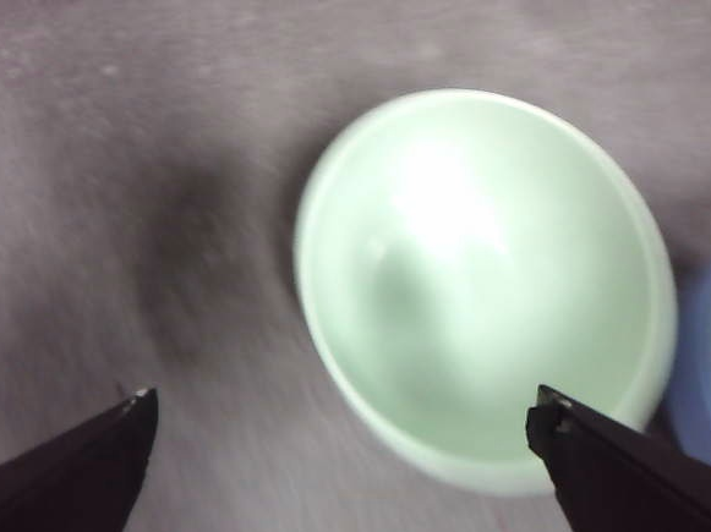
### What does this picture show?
A blurry close-up from above of an empty pale green bowl on a greyish surface, with dark gripper fingers at the lower corners and part of something blue at the right edge.

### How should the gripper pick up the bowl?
Pinch it gently by the rim.

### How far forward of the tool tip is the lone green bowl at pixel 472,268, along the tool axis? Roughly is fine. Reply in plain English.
It's 126 mm.

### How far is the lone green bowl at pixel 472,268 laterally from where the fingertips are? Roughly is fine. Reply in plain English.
Looks like 57 mm right.

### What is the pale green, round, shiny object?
A bowl.

